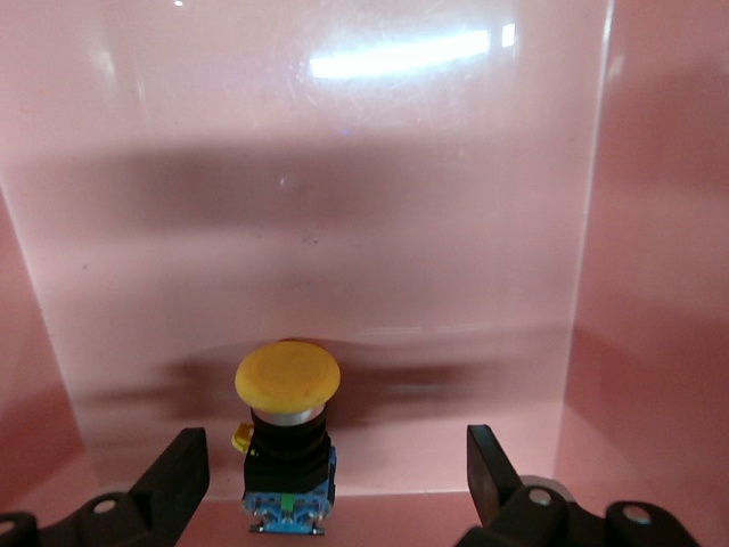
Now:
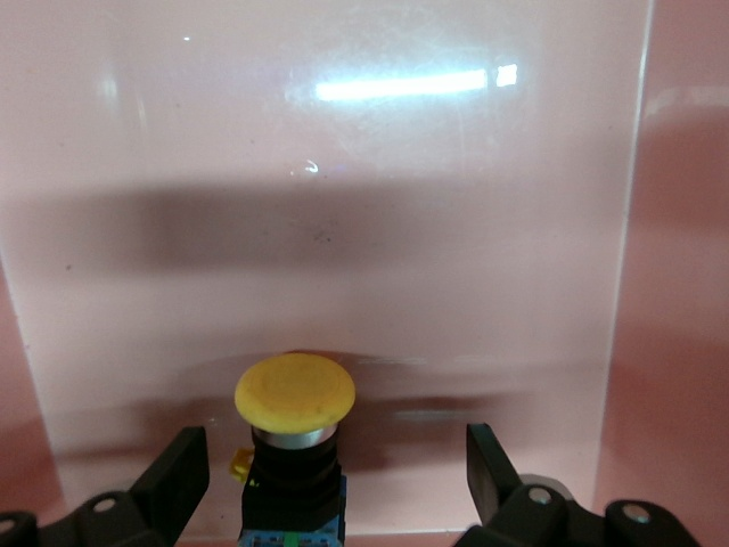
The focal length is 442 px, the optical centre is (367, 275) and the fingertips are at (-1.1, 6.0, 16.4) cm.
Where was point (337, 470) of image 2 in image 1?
[327, 441]
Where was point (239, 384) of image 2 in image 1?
[239, 370]
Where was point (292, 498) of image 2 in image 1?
[286, 465]
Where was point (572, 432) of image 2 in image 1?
[539, 394]
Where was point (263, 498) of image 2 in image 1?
[262, 466]
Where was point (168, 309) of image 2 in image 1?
[173, 279]
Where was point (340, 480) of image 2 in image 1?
[329, 450]
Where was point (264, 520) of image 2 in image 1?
[264, 484]
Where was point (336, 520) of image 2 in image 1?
[326, 483]
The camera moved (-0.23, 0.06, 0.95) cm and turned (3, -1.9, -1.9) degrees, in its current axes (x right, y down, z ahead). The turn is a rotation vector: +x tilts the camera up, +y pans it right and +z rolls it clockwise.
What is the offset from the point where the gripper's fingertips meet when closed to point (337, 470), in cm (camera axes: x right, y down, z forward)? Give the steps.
Match in image 1: (327, 441)
Lens distortion: small
Corrected for the turn = (327, 441) rotated by (-3, 1.9, 1.9) degrees = (335, 466)
Shift in y = 466 − 470 = -4 px, too small to triangulate
Depth ≈ 15.6 cm
Right of the camera = (x − centre x) × depth / focal length = (337 − 367) × 15.6 / 442 = -1.1 cm
Down from the camera = (y − centre y) × depth / focal length = (470 − 275) × 15.6 / 442 = 6.9 cm
Offset = (right, down, depth) − fingertips = (-1.1, 6.9, 15.6) − (-1.1, 6.0, 16.4) = (0.0, 0.9, -0.8) cm
Between the fingers? yes
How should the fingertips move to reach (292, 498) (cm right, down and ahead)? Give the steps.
Match in image 1: (286, 465)
Lens distortion: small, but there's too little parallax to triangulate reliably
Depth ≈ 14.4 cm
Right of the camera = (x − centre x) × depth / focal length = (292 − 367) × 14.4 / 442 = -2.4 cm
Down from the camera = (y − centre y) × depth / focal length = (498 − 275) × 14.4 / 442 = 7.3 cm
Offset = (right, down, depth) − fingertips = (-2.4, 7.3, 14.4) − (-1.1, 6.0, 16.4) = (-1.3, 1.3, -2.0) cm
Between the fingers? maybe
